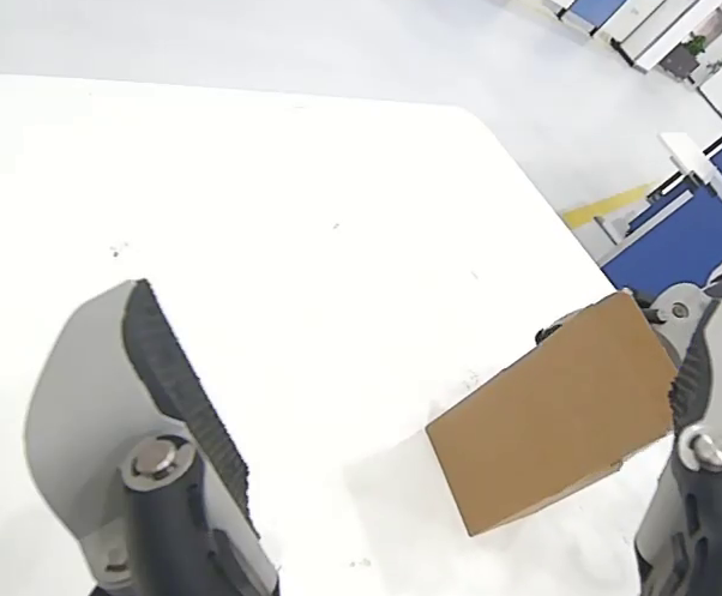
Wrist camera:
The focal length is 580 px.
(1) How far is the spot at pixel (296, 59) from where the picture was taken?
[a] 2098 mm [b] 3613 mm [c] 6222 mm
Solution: a
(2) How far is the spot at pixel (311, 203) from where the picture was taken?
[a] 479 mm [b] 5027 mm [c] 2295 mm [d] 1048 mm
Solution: a
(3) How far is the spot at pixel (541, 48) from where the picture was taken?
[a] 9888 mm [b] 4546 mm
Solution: b
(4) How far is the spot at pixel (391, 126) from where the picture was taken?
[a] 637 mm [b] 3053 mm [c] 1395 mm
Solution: a
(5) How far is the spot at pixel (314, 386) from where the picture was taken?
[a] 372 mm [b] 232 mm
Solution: a
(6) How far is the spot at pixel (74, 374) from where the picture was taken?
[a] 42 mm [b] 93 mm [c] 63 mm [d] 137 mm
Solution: b
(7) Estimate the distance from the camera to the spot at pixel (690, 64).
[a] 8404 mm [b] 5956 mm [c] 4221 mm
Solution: b
